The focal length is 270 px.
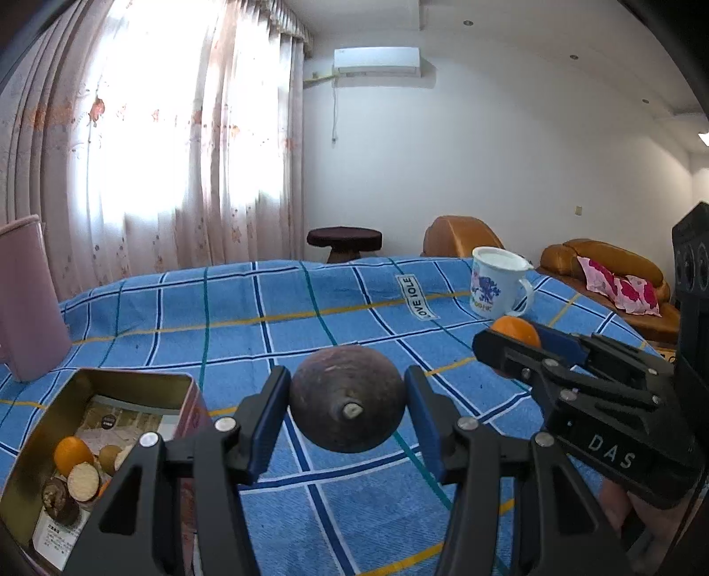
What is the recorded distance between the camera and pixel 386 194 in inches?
91.53

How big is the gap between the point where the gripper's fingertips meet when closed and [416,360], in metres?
0.18

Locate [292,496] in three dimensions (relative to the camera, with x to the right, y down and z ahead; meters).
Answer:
(-0.035, 0.126, 0.142)

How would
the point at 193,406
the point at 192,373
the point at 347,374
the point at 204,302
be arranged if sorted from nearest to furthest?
the point at 347,374 < the point at 193,406 < the point at 192,373 < the point at 204,302

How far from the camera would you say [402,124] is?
80.13 inches

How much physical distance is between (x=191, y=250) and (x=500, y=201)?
2486 millimetres

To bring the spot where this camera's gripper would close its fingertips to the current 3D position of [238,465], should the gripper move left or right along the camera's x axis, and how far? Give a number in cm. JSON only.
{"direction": "left", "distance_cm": 3.1}

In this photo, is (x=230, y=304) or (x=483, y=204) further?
(x=483, y=204)

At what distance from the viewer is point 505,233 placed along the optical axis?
2.19 meters

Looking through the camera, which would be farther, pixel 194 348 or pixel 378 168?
pixel 378 168

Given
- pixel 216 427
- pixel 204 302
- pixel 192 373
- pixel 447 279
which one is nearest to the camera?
pixel 216 427

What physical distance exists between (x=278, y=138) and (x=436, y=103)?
1459 millimetres

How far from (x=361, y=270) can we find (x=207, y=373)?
0.884 feet

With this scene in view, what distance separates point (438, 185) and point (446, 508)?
98.55 inches

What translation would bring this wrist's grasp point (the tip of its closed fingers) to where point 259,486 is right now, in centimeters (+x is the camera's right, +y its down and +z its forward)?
(-5.9, 8.9, 1.5)

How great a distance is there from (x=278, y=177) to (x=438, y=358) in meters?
2.07

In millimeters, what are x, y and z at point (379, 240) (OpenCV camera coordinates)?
(257, -494, 2079)

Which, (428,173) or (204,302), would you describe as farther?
(428,173)

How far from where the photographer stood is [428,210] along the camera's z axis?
2.30 metres

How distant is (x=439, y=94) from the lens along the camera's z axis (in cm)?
183.0

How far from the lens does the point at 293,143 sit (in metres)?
2.04

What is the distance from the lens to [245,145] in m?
1.50

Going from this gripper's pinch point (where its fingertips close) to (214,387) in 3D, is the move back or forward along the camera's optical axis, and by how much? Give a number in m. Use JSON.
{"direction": "forward", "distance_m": 0.104}

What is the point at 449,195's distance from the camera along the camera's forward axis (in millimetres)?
2199

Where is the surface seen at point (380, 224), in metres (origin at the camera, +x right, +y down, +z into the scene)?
(0.317, -0.733, 2.434)

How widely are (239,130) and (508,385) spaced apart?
1863 mm

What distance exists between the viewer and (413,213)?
233.7 cm
